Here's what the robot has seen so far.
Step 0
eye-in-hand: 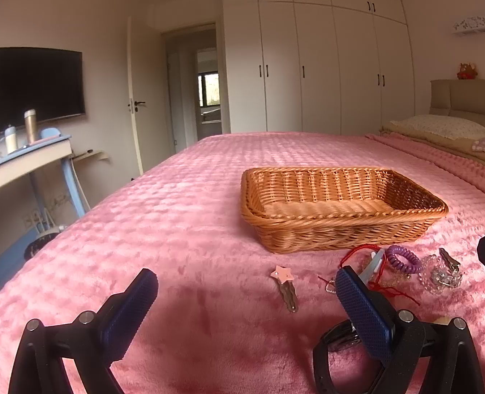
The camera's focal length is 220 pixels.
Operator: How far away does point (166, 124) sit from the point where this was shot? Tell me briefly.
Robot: Its depth is about 2.806 meters.
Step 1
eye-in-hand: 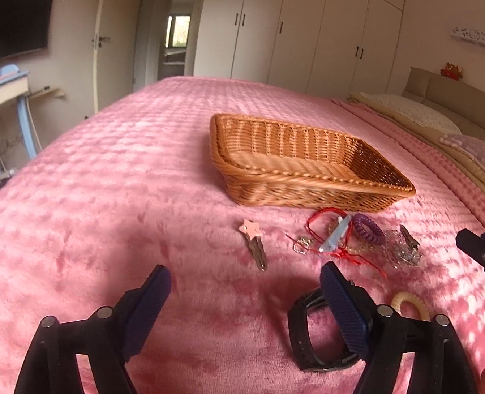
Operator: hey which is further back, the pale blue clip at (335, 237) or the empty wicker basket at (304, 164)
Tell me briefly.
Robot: Looks like the empty wicker basket.
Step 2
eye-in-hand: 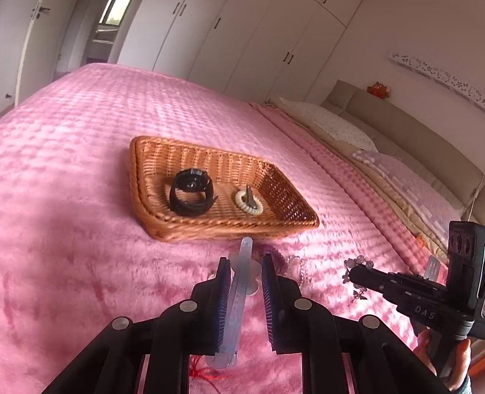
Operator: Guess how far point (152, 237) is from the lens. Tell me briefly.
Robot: I'd estimate 0.252 meters.
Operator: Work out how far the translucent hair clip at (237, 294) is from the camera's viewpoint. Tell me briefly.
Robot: Maybe 0.113 meters.
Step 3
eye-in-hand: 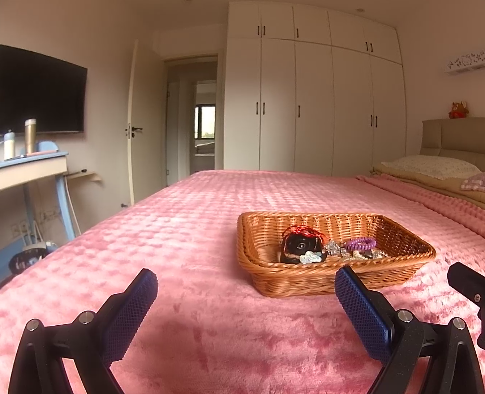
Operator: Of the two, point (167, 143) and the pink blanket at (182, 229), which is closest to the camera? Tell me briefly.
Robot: The pink blanket at (182, 229) is in front.
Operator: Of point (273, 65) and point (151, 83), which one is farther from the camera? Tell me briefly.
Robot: Point (151, 83), by depth.
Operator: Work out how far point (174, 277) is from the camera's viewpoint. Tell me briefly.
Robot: Somewhere near 0.281 meters.
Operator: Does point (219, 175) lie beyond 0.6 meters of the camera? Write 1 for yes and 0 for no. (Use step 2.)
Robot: 0
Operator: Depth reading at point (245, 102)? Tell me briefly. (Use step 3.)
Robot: Around 2.079 meters.
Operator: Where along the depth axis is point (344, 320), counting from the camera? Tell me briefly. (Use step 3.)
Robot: It's roughly 0.201 meters from the lens.
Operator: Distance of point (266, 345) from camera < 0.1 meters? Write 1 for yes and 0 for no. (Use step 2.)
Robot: 0
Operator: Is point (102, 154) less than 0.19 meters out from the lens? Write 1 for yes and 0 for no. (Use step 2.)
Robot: 0
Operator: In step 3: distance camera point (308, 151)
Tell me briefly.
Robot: Depth: 2.152 meters.
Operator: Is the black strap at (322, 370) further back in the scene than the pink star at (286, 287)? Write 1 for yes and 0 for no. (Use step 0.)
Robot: 0
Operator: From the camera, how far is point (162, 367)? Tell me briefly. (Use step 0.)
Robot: I'd say 0.123 meters.
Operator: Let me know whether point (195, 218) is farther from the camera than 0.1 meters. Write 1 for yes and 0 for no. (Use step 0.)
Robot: 1
